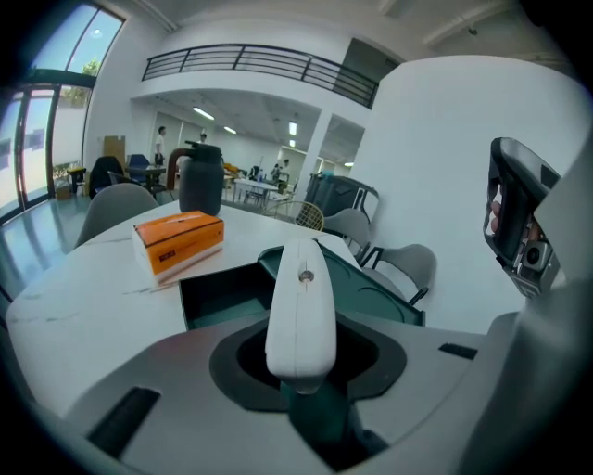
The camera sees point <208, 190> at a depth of 34.0 centimetres.
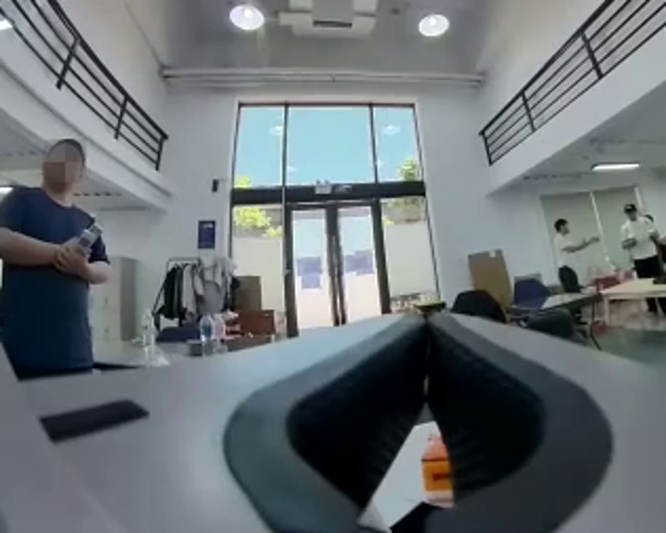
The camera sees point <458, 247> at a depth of 495.3 centimetres.
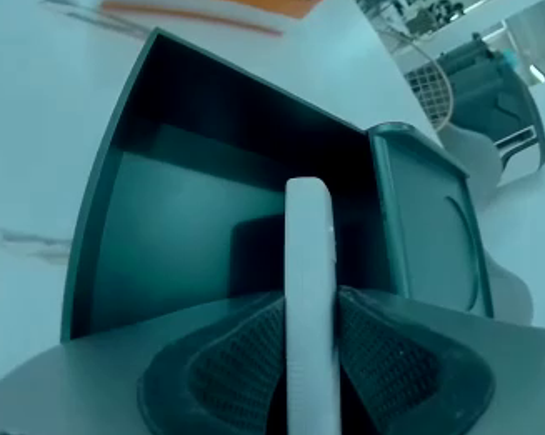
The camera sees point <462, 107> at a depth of 95.3 centimetres.
